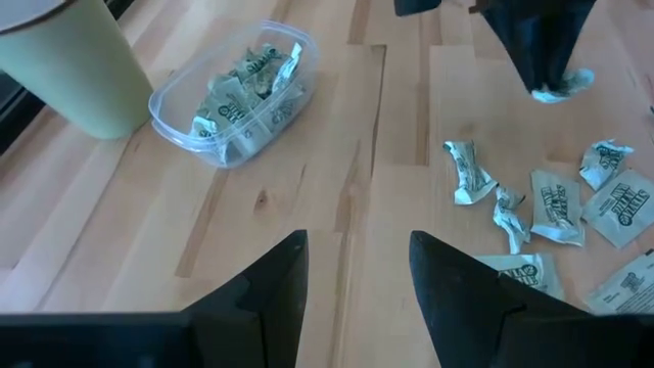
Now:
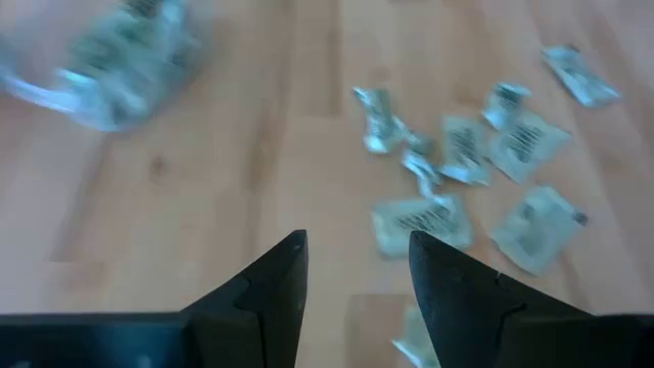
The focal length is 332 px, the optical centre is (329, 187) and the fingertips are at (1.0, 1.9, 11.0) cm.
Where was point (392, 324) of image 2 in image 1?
out of view
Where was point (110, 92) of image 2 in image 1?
[228, 135]
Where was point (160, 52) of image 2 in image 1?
[271, 102]
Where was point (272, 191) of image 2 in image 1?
[361, 234]
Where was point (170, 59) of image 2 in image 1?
[278, 108]
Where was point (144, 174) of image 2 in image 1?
[251, 207]
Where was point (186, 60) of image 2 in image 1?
[292, 110]
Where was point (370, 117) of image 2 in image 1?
[458, 169]
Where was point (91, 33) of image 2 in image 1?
[221, 87]
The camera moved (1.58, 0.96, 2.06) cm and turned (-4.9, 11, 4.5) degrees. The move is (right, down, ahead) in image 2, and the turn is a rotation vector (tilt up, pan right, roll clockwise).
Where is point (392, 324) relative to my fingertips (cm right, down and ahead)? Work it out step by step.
In image 1: out of view, so can't triangulate
Depth by eye: about 18.0 cm
Right of the camera = (x - centre x) * depth / focal length = (392 - 329) * 18.0 / 332 = 3.4 cm
Down from the camera = (y - centre y) * depth / focal length = (324 - 187) * 18.0 / 332 = 7.4 cm
Offset = (right, down, depth) - fingertips = (3.4, 7.4, 18.0) - (1.0, 1.9, 11.0) = (2.4, 5.5, 7.0) cm
If I closed now, would that point be between the fingertips? no
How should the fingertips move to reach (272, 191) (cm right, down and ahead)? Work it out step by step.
In image 1: (361, 234)
Lens distortion: small
With the camera's turn undone = (361, 234) rotated by (4.9, -11, -4.5) degrees = (300, 205)
Parallax in x = 300 - 272 = 28 px
Pixels from centre = 300 - 329 = -29 px
Depth = (focal length * move right - pixels from centre * move ahead) / parallax = (332 * 1.58 - (-29) * 2.06) / 28 = (524.56 - (-59.74)) / 28 = 584.3 / 28 = 20.9 cm
Right of the camera = (x - centre x) * depth / focal length = (272 - 329) * 20.9 / 332 = -3.6 cm
Down from the camera = (y - centre y) * depth / focal length = (191 - 187) * 20.9 / 332 = 0.3 cm
Offset = (right, down, depth) - fingertips = (-3.6, 0.3, 20.9) - (1.0, 1.9, 11.0) = (-4.6, -1.6, 9.9) cm
If I closed now, would that point be between the fingertips? no
